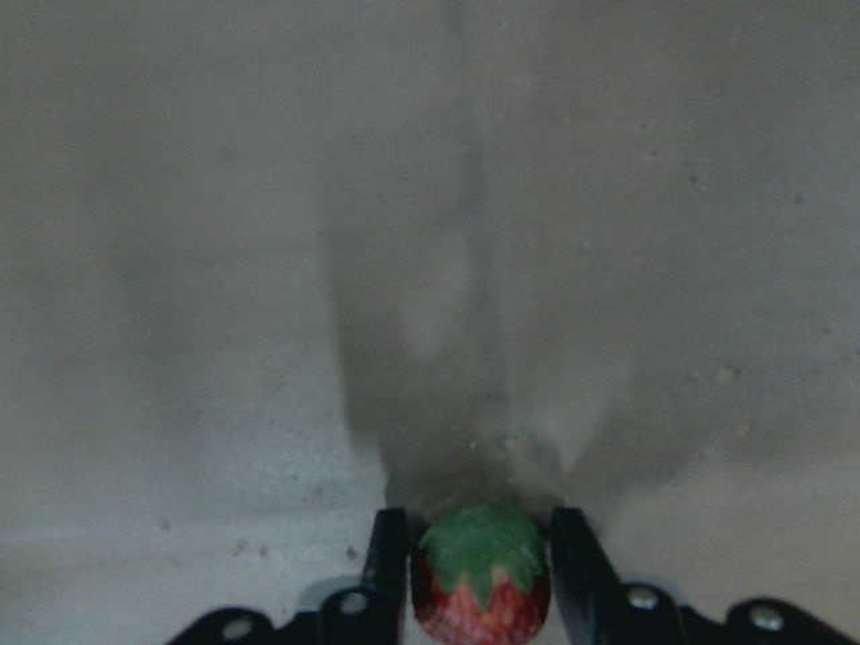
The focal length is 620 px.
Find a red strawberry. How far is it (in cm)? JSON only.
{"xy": [479, 563], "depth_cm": 12.9}
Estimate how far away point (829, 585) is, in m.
0.153
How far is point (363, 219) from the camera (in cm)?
13.2
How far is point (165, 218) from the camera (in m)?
0.133
